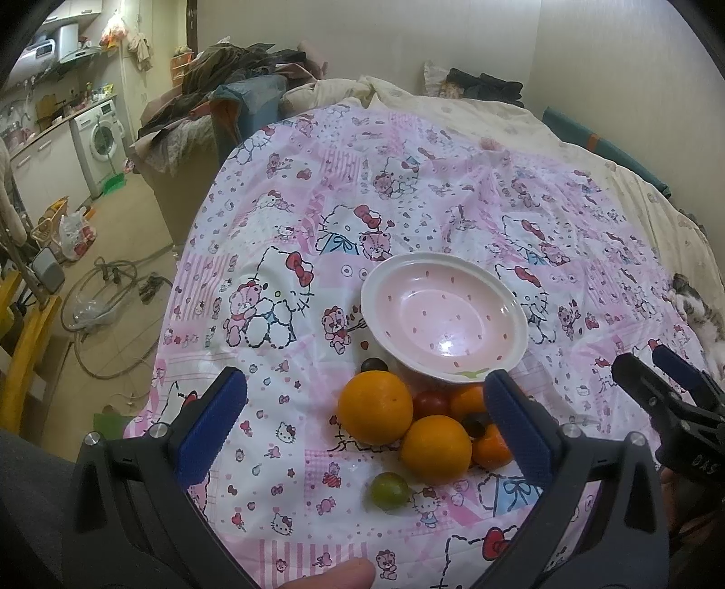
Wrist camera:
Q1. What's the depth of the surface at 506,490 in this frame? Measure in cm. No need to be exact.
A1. Estimated at 18 centimetres.

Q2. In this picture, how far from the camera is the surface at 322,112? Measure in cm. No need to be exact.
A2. Close to 59 centimetres.

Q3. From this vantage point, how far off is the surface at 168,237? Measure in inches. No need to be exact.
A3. Estimated at 43 inches.

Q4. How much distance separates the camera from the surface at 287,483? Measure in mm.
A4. I'd say 172 millimetres.

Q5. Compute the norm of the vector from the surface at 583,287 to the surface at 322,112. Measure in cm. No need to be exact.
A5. Roughly 69 centimetres.

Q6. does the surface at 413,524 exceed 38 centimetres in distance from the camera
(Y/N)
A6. N.

